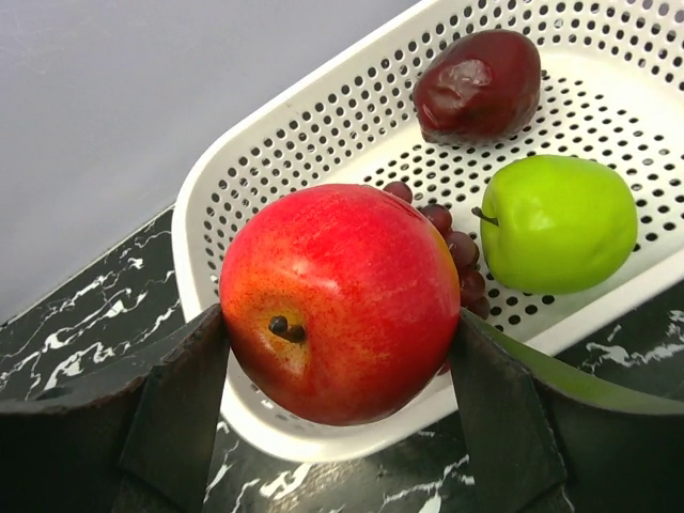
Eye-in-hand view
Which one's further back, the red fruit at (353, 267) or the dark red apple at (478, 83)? the dark red apple
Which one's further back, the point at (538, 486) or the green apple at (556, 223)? the green apple at (556, 223)
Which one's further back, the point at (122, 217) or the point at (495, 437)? the point at (122, 217)
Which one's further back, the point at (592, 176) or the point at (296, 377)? the point at (592, 176)
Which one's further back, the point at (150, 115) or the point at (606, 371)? the point at (150, 115)
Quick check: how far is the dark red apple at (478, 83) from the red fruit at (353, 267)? 21.3 centimeters
